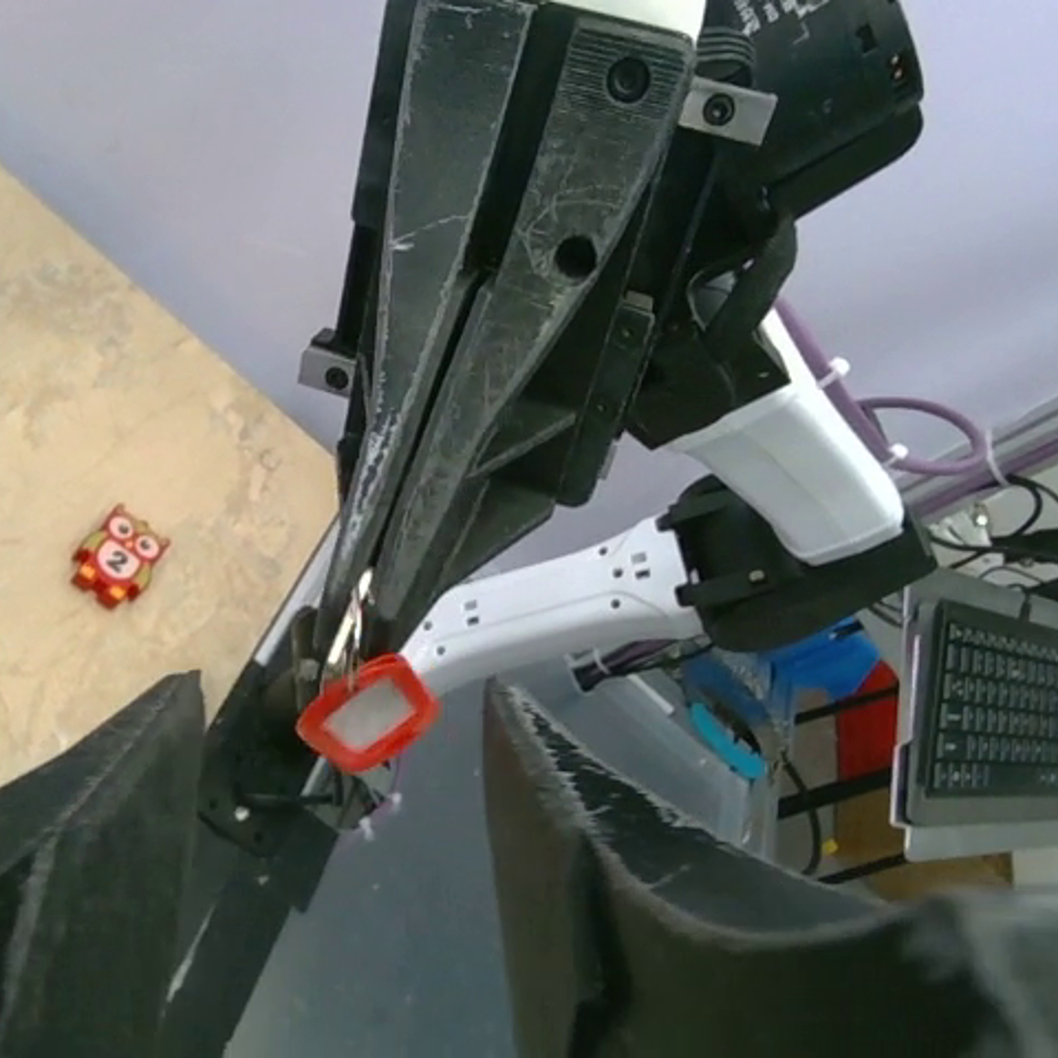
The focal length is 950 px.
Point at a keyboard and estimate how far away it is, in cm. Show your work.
Location: (1021, 688)
Endpoints: (997, 796), (1030, 622)
Span in pixels = √((1030 − 997)² + (796 − 622)²) = 177 px
Physical span ≈ 13.3 cm
Distance from the camera = focal length × physical span ÷ span in pixels = 950 × 13.3 ÷ 177 = 71.4 cm
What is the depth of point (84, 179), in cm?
83.0
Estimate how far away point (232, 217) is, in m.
0.81
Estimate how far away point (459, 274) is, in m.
0.18
